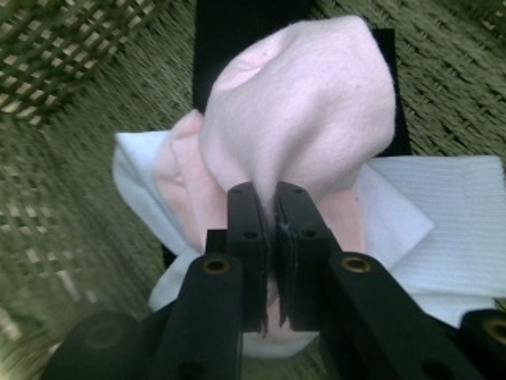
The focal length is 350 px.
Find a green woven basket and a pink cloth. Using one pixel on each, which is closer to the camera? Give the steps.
Green woven basket: at (32, 75), depth: about 20.3 cm
Pink cloth: at (296, 124), depth: about 11.3 cm
Depths: 11.3 < 20.3
Closer to the camera: pink cloth
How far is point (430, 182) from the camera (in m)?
0.174
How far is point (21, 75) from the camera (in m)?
0.198
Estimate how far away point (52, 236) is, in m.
0.168
